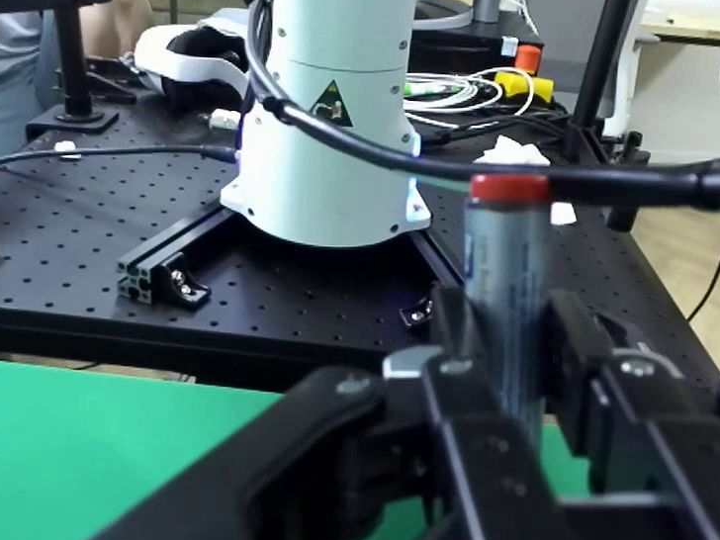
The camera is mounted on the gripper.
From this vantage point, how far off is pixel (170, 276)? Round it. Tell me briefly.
Somewhere near 54 cm.
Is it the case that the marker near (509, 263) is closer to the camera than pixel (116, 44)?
yes
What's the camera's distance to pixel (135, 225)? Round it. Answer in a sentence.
I'd estimate 65 cm.
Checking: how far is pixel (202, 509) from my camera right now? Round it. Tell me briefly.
Somewhere near 9 cm.
